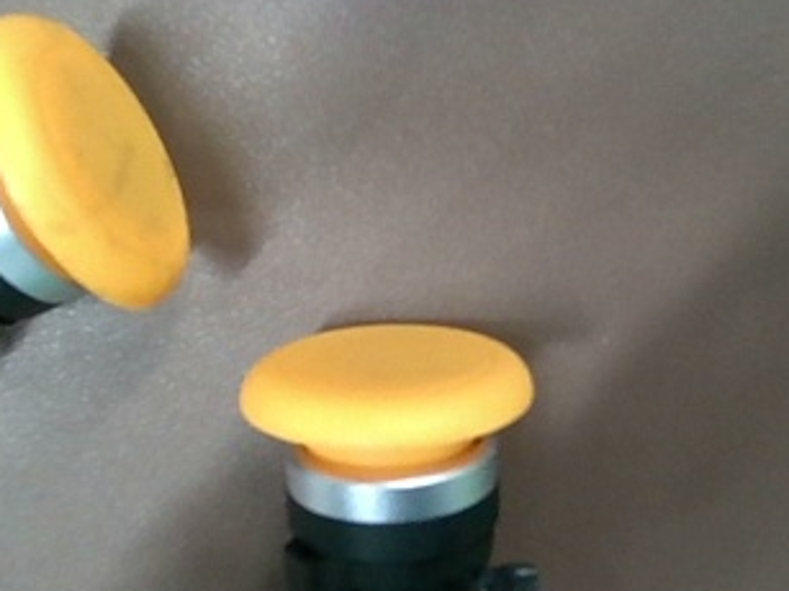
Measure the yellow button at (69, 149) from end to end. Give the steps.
True size ~ 3.7 cm
Endpoints: (2, 15), (147, 305)
Apparent size = sqrt((147 - 2)**2 + (305 - 15)**2) = 324 px
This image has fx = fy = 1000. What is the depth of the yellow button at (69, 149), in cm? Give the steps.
Distance = focal length * true size / apparent size = 1000 * 3.7 / 324 = 11.4 cm
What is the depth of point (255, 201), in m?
0.148
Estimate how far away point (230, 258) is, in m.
0.150
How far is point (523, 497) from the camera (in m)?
0.159
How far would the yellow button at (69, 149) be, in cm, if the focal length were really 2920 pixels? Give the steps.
Distance = focal length * true size / apparent size = 2920 * 3.7 / 324 = 33.3 cm
